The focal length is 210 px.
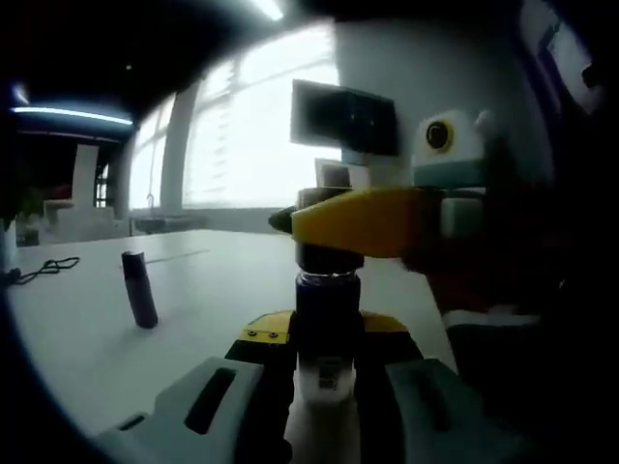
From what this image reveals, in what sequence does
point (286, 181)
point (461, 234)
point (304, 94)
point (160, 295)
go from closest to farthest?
point (461, 234) < point (160, 295) < point (304, 94) < point (286, 181)

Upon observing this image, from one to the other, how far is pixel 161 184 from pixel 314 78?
2374 millimetres

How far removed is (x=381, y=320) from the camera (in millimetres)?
94

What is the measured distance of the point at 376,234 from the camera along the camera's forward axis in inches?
2.98

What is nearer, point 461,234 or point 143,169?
point 461,234

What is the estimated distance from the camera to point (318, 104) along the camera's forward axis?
0.90 m

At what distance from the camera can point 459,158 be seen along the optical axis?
11.8 cm

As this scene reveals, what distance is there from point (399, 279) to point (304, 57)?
1.81 meters

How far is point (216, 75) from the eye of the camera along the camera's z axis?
171.4 centimetres

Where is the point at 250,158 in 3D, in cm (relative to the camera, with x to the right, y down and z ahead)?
(-53.5, -56.1, 154.5)

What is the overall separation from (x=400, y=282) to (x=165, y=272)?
0.46 metres

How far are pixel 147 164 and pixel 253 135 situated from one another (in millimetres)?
2380

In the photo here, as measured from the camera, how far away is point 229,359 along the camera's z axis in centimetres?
6.6

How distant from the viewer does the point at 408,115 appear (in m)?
1.03

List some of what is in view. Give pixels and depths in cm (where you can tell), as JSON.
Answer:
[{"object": "counter", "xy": [87, 339]}, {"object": "bottle", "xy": [327, 333], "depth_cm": 9.0}, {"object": "small dark tube", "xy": [139, 288]}]

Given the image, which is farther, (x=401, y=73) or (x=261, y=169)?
(x=261, y=169)

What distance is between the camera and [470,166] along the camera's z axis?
11.2 cm

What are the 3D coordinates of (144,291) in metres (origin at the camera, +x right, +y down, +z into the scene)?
(-0.176, 0.066, 0.148)
